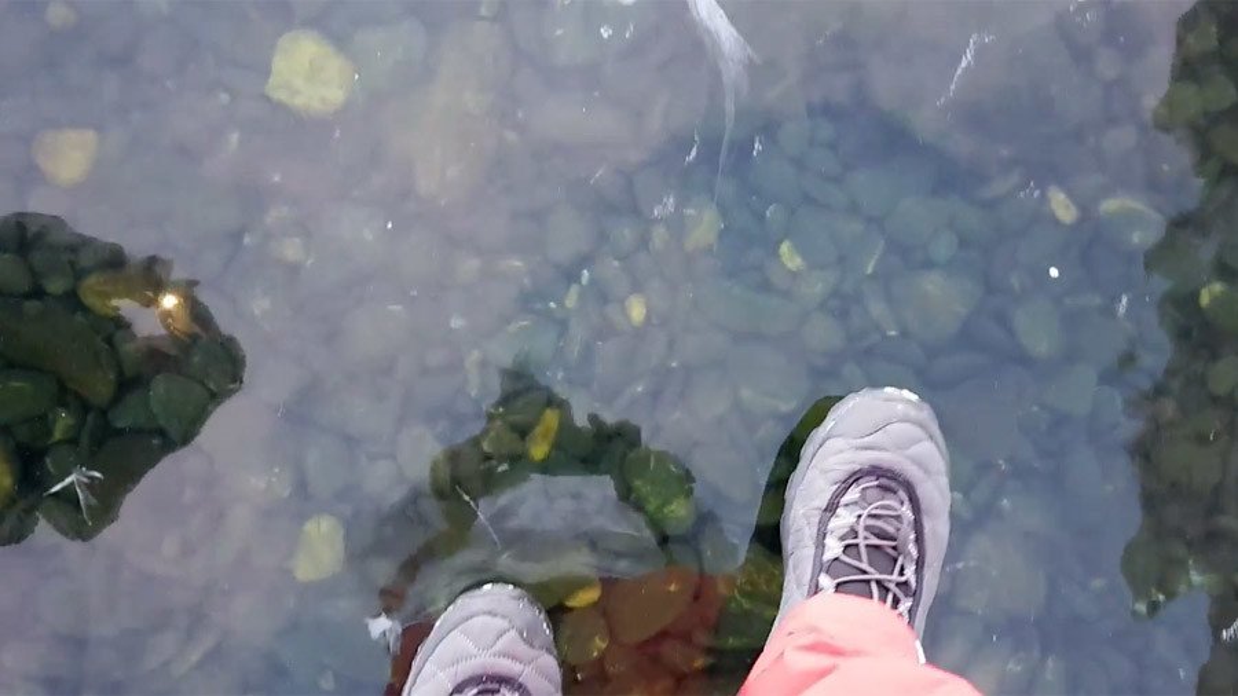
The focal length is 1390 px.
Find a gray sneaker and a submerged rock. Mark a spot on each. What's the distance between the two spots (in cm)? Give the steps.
Gray sneaker: pixel (868, 506), depth ~ 93.7 cm
Submerged rock: pixel (746, 308), depth ~ 96.2 cm
Difference in the image plane ~ 15.6 cm
Depth difference = 96.2 - 93.7 = 2.5 cm
Distance = sqrt(difference in the image plane**2 + depth difference**2) = sqrt(15.6**2 + 2.5**2) = 15.8 cm
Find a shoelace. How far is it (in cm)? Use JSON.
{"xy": [872, 542], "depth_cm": 92.8}
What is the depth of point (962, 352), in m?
0.97
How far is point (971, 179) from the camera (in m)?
0.98
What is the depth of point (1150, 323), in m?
0.98
